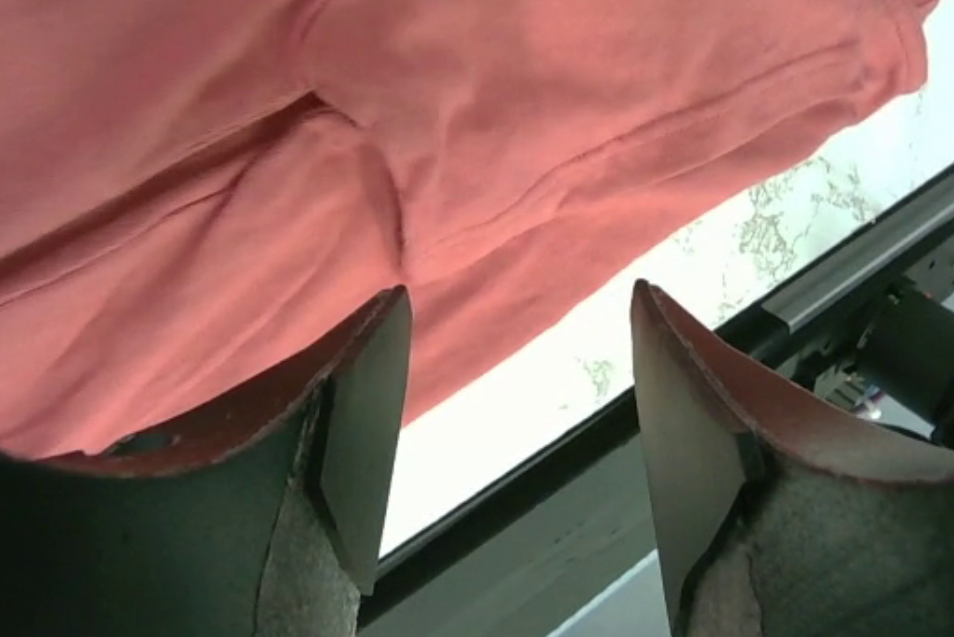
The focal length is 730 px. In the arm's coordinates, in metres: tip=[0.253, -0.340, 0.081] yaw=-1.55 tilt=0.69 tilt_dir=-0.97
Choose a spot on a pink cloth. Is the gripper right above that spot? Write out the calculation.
Pink cloth: at (286, 40)
Spot straight below the gripper: (377, 180)
Error right in the picture ≈ -0.019 m
Error up in the picture ≈ 0.042 m
Picture right, in the arm's axes = (cos(yaw), sin(yaw)) = (cos(-1.55), sin(-1.55)) = (0.021, -1.000)
Picture up, in the arm's axes = (-sin(yaw), cos(yaw)) = (1.000, 0.021)
Move = error right · picture right + error up · picture up = -0.019 · (0.021, -1.000) + 0.042 · (1.000, 0.021) = (0.042, 0.020) m
Goal = tip + move = (0.253, -0.340) + (0.042, 0.020) = (0.295, -0.320) m
Distance to move = √(0.042² + 0.020²) = 0.047 m
Lined up (within 0.02 m)? 0.047 ≥ 0.02, so no
